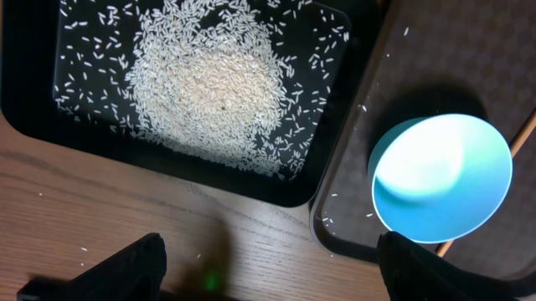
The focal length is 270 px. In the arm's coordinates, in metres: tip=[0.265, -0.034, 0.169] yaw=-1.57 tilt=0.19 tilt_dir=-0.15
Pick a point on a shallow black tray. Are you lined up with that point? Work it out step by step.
Shallow black tray: at (32, 115)
Going straight down, the gripper lands at: (263, 136)
Error right in the image: about -0.207 m
Error up in the image: about 0.022 m
Image right, in the arm's axes = (cos(yaw), sin(yaw)) = (cos(-1.57), sin(-1.57)) = (0.001, -1.000)
Image up, in the arm's axes = (-sin(yaw), cos(yaw)) = (1.000, 0.001)
Move = error right * image right + error up * image up = -0.207 * (0.001, -1.000) + 0.022 * (1.000, 0.001) = (0.022, 0.207) m
Target = tip + move = (0.265, -0.034) + (0.022, 0.207) = (0.287, 0.173) m
Length of the move = sqrt(0.022^2 + 0.207^2) = 0.208 m
Lined up (within 0.02 m)? 0.208 >= 0.02, so no
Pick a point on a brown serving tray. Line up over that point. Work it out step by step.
Brown serving tray: at (456, 67)
Going straight down, the gripper lands at: (263, 136)
Error right in the image: about 0.179 m
Error up in the image: about 0.067 m
Image right, in the arm's axes = (cos(yaw), sin(yaw)) = (cos(-1.57), sin(-1.57)) = (0.001, -1.000)
Image up, in the arm's axes = (-sin(yaw), cos(yaw)) = (1.000, 0.001)
Move = error right * image right + error up * image up = 0.179 * (0.001, -1.000) + 0.067 * (1.000, 0.001) = (0.067, -0.179) m
Target = tip + move = (0.265, -0.034) + (0.067, -0.179) = (0.332, -0.213) m
Length of the move = sqrt(0.067^2 + (-0.179)^2) = 0.191 m
Already lined up (within 0.02 m)? 0.191 >= 0.02, so no
